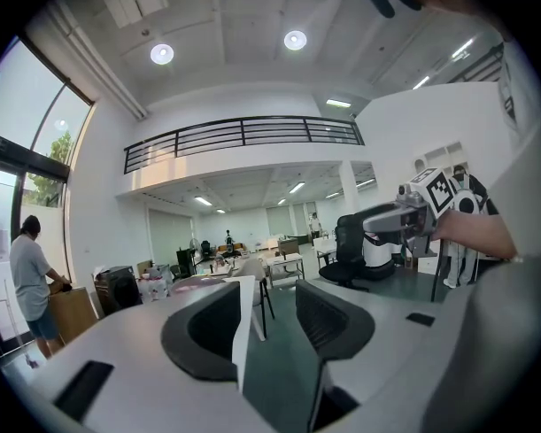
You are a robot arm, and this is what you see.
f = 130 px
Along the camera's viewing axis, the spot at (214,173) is 2414 mm out.
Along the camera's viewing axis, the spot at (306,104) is 3013 mm out.
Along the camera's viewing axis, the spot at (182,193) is 3699 mm out.
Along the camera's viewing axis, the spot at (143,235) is 2840 mm out.
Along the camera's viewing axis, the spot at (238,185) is 3987 mm out.
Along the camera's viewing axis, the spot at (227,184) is 3741 mm out.
